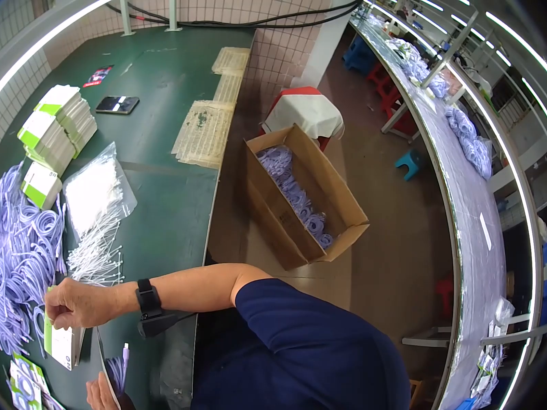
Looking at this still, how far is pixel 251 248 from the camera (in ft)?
4.020

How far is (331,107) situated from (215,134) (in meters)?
0.886

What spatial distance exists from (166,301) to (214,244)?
42.76 inches

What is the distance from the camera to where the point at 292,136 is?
108.4cm

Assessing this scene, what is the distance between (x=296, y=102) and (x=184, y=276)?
107.8cm

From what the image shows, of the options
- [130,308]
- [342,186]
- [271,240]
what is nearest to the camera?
[130,308]

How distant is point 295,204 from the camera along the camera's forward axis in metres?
1.163

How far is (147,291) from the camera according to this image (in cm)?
25.6

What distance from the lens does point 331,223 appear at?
45.97 inches

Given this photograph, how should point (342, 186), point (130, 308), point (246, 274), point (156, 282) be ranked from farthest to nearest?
point (342, 186), point (246, 274), point (156, 282), point (130, 308)

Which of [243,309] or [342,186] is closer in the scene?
[243,309]

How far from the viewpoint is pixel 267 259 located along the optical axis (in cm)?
123.2

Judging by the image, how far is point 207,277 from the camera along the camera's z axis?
0.325 m

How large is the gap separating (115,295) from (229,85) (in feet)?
2.165

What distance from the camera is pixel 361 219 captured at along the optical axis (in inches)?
36.21

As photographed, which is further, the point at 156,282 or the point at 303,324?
the point at 156,282

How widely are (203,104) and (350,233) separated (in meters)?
0.799

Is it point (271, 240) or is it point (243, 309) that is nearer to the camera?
point (243, 309)

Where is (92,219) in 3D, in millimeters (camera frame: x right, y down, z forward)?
(-415, 37, 350)

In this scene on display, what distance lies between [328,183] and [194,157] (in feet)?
2.305

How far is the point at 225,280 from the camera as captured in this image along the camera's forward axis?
0.337m

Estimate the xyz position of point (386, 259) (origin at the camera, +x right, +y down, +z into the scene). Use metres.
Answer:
(0.888, 0.423, 1.439)

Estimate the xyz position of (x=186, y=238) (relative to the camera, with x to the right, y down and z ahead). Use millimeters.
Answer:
(-218, 86, 493)
